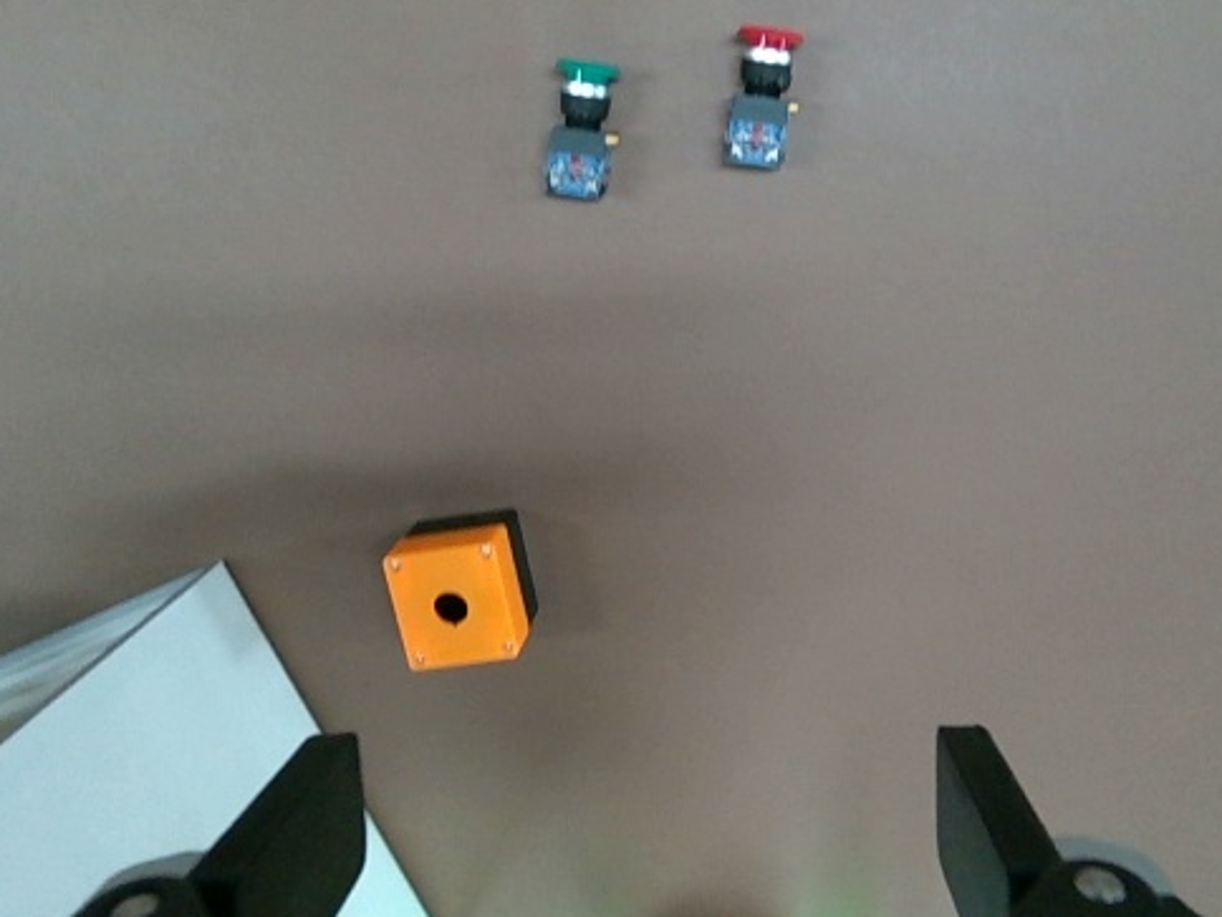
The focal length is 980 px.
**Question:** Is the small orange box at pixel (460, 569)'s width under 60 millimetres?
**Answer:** No.

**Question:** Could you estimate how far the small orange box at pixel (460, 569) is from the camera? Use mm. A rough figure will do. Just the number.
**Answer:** 603

